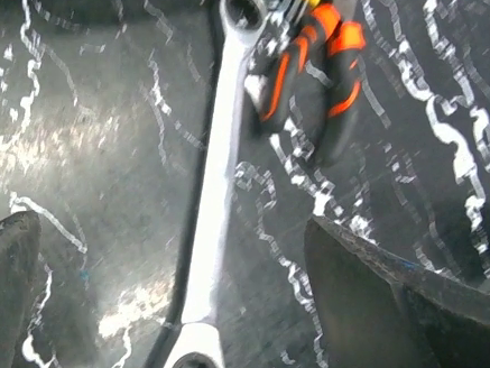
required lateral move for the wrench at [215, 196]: right
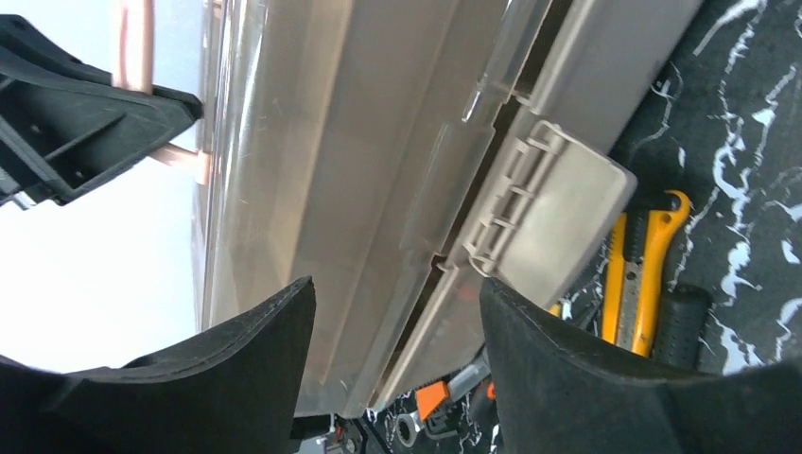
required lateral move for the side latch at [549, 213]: right
